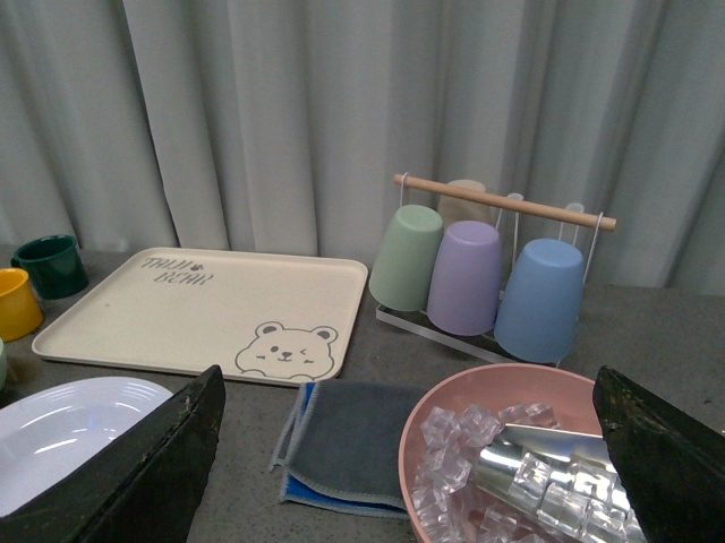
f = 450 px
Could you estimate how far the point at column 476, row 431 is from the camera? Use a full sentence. Looking through the camera, the point at column 476, row 431 is about 34.2 centimetres away.
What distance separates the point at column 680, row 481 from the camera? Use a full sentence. In this image, the depth of the point at column 680, row 481 is roughly 7.6 centimetres.
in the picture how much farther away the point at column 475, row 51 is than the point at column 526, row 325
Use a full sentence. The point at column 475, row 51 is more remote from the camera than the point at column 526, row 325 by 12.2 centimetres.
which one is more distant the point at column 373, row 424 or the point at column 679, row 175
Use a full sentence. For the point at column 373, row 424 versus the point at column 679, row 175, the deeper object is the point at column 679, row 175.
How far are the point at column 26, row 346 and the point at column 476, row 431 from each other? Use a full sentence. As the crow flies, the point at column 26, row 346 to the point at column 476, row 431 is 55.5 centimetres.
